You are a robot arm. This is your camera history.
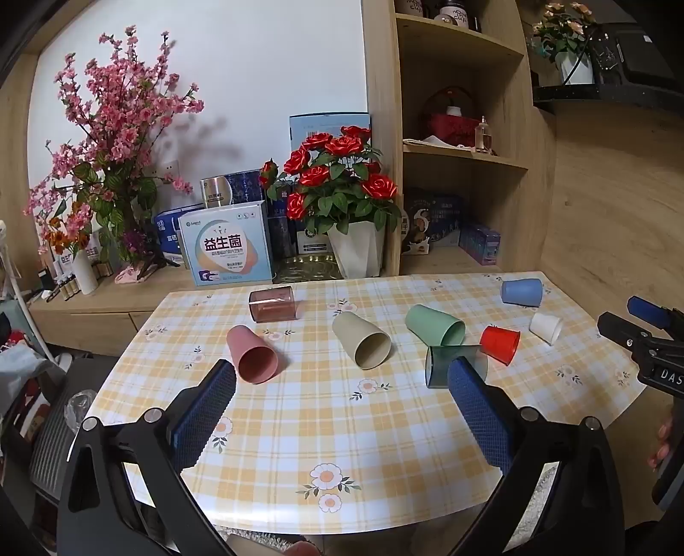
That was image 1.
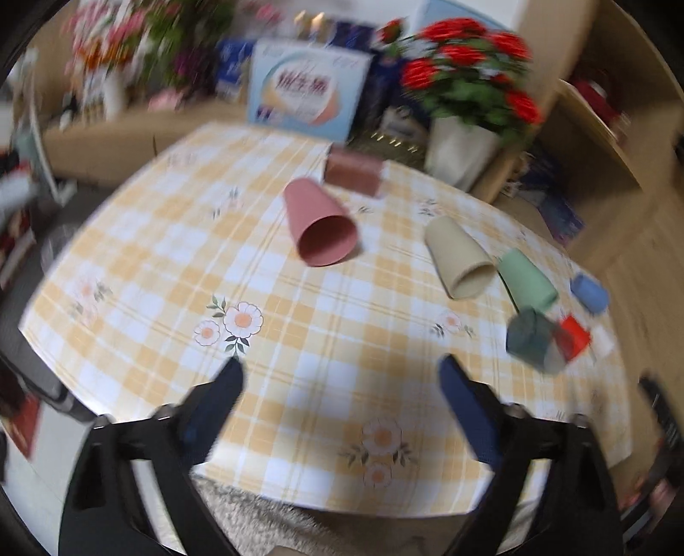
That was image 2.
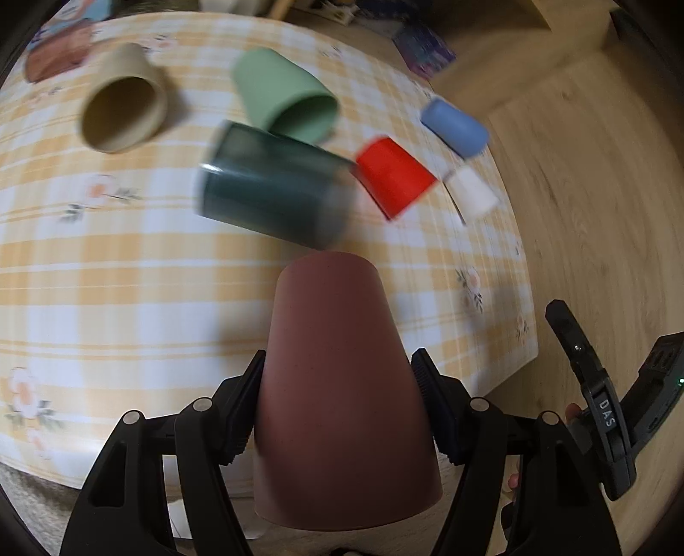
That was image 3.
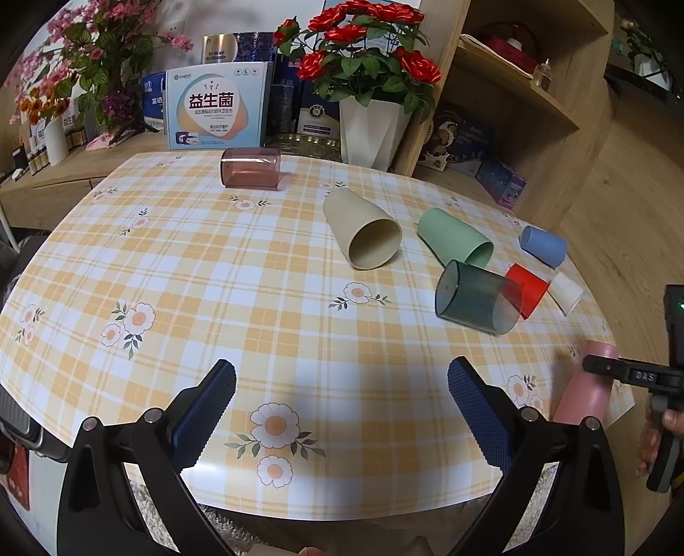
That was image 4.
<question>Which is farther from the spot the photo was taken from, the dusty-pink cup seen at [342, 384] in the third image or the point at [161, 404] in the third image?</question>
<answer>point at [161, 404] in the third image</answer>
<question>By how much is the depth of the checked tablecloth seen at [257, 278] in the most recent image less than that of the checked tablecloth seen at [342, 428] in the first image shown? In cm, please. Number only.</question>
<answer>5</answer>
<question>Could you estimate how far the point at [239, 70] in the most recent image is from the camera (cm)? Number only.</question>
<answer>42</answer>
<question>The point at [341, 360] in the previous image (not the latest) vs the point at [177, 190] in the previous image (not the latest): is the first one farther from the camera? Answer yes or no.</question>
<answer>No.</answer>
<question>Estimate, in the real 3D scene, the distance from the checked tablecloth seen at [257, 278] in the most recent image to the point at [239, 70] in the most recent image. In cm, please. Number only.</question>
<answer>52</answer>
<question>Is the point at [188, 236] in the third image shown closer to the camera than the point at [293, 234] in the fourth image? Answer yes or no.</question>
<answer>Yes.</answer>
